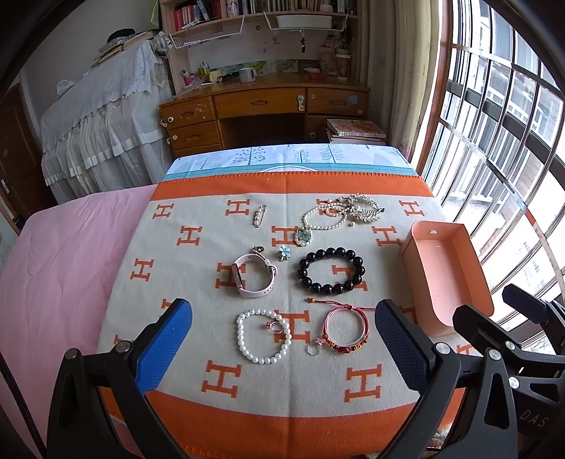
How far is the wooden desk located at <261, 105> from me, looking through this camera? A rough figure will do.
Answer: About 39 inches from the camera.
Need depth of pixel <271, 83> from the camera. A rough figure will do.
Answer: I'd estimate 37 inches.
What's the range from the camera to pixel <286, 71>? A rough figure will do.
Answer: Estimated at 48 inches.
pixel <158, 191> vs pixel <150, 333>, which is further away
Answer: Probably pixel <158, 191>.
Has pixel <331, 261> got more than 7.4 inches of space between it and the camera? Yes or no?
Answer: Yes.
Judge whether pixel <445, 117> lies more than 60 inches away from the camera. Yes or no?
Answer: No.
